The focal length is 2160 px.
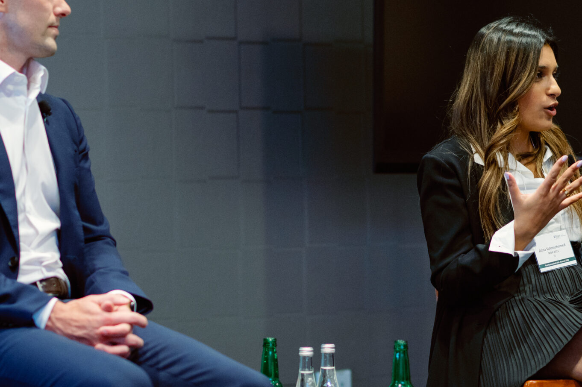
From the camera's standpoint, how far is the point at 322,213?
6843 mm

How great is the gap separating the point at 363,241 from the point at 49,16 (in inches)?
114

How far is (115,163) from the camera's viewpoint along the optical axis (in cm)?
642

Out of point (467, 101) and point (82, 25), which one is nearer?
point (467, 101)

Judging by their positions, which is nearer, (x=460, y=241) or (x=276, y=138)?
(x=460, y=241)

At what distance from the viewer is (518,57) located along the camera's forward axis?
511 centimetres

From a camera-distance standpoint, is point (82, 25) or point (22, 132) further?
point (82, 25)

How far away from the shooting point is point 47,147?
165 inches

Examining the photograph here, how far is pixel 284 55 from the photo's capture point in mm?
6758

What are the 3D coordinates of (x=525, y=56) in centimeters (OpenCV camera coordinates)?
(55, -32, 509)

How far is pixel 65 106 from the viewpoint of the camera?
4.47 meters

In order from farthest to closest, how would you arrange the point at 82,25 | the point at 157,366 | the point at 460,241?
the point at 82,25 > the point at 460,241 > the point at 157,366

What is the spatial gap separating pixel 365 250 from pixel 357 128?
0.39 metres

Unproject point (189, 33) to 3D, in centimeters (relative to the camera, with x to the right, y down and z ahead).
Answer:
(-31, -49, 656)

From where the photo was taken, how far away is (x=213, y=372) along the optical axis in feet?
12.7

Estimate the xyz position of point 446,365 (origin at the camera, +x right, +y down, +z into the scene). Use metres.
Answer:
(0.35, 0.39, 4.90)

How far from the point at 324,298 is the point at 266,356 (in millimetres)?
1738

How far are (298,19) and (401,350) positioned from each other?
201 centimetres

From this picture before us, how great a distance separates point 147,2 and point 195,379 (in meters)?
2.77

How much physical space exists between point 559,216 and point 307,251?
6.09 ft

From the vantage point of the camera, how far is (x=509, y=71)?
512 centimetres

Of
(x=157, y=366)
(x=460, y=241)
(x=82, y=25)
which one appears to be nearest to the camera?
(x=157, y=366)

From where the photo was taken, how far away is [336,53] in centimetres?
688
